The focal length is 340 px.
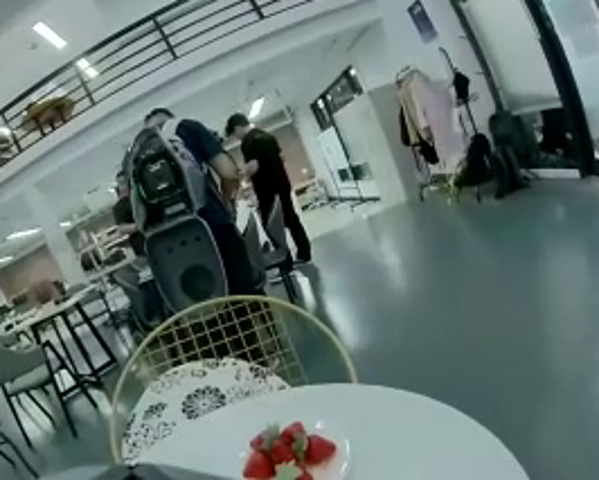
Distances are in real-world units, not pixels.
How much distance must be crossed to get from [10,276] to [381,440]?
5450mm

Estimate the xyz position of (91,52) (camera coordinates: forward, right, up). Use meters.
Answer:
(3.755, -2.458, 2.644)

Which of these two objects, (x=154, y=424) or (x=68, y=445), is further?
(x=68, y=445)

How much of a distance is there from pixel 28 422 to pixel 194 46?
4747 millimetres

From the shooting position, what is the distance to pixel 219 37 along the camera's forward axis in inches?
158.83

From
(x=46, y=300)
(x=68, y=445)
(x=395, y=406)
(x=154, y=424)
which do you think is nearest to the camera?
(x=395, y=406)

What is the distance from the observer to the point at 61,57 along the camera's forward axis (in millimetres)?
3757

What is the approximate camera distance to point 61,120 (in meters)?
3.91

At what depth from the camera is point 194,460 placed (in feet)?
1.24

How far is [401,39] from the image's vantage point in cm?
420.8

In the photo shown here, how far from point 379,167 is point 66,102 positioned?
14.310ft

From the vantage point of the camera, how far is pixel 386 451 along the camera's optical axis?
34.9 centimetres

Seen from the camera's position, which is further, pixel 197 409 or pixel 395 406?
pixel 197 409

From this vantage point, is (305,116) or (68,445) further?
(305,116)

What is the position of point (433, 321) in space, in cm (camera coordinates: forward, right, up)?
(199.7, 76.4, -42.2)

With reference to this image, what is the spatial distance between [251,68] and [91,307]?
11.402ft

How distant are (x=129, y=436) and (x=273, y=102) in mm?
5362

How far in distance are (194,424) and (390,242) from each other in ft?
10.60

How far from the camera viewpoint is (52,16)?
11.482 ft

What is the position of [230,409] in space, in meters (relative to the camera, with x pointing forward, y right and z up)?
(0.486, -0.091, -0.260)

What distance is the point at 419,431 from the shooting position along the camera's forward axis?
36.7cm

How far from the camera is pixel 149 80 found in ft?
12.69

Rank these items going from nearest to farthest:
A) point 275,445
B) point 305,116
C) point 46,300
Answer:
point 275,445, point 46,300, point 305,116
